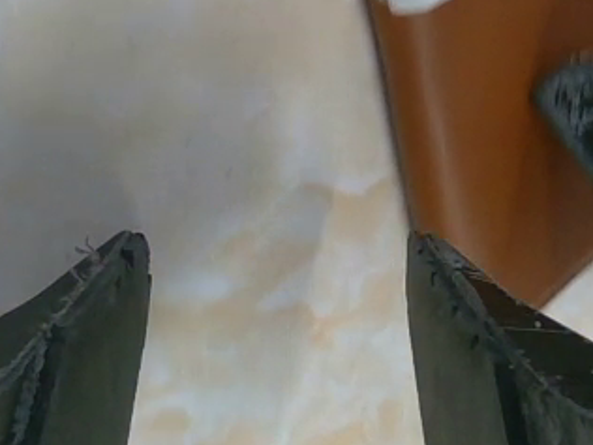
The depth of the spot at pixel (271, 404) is 7.1 in.
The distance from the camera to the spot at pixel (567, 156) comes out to 8.3 in.
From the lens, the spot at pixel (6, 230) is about 5.4 in away.
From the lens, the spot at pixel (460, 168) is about 7.3 in away.
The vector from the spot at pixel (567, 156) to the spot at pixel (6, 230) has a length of 5.6 in.
